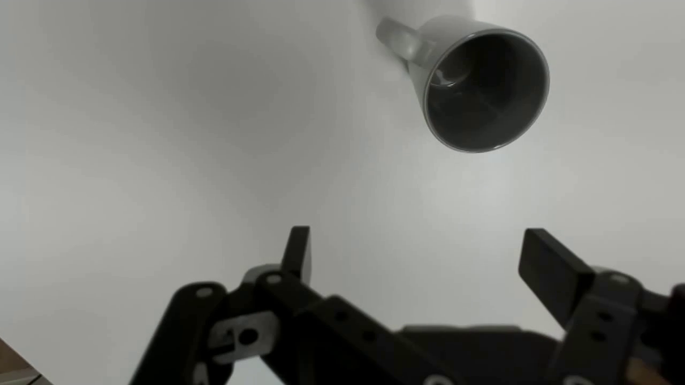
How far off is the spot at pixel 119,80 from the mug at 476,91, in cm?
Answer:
34.4cm
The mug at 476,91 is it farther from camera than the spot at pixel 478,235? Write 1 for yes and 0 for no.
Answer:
0
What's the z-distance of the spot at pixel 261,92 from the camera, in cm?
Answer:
39.5cm
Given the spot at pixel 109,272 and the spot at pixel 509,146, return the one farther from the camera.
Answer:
the spot at pixel 109,272
